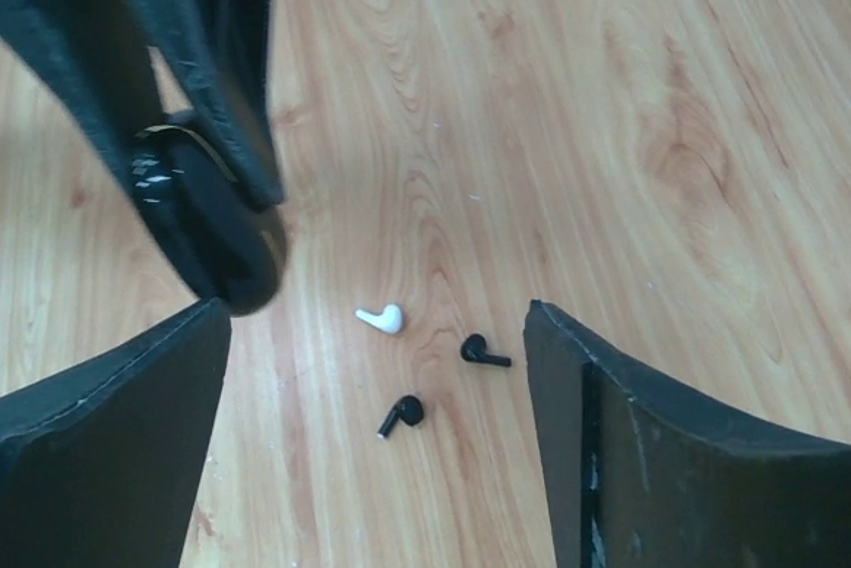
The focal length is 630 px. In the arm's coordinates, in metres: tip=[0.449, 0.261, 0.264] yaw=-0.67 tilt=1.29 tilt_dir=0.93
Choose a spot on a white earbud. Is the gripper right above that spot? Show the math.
White earbud: at (389, 321)
Spot straight below the gripper: (433, 439)
Error right in the picture ≈ -0.025 m
Error up in the picture ≈ 0.070 m
Picture right, in the arm's axes = (cos(yaw), sin(yaw)) = (cos(-0.67), sin(-0.67)) = (0.784, -0.621)
Picture up, in the arm's axes = (-sin(yaw), cos(yaw)) = (0.621, 0.784)
Move = error right × picture right + error up × picture up = -0.025 × (0.784, -0.621) + 0.070 × (0.621, 0.784) = (0.024, 0.070) m
Goal = tip + move = (0.449, 0.261) + (0.024, 0.070) = (0.473, 0.331) m
Length of the move = √(0.024² + 0.070²) = 0.074 m
Lined up (within 0.02 m)? 0.074 ≥ 0.02, so no
